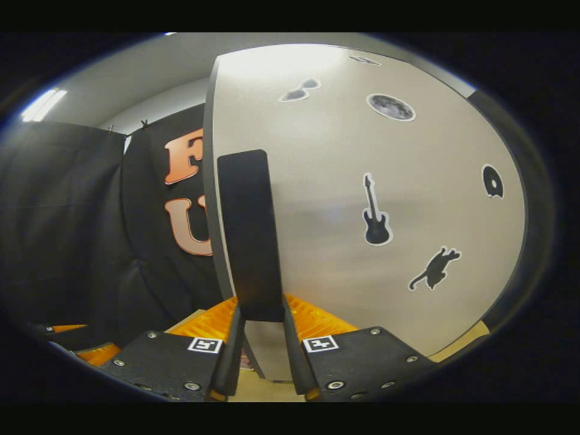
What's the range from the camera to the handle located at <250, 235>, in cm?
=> It's about 10.8 centimetres away.
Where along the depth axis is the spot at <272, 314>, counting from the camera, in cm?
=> About 11.3 centimetres from the camera.
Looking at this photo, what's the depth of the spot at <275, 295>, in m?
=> Depth: 0.112 metres.
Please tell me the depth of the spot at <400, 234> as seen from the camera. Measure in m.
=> Approximately 0.136 metres.
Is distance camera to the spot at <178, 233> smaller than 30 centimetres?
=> no
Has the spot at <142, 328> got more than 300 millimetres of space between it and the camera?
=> yes
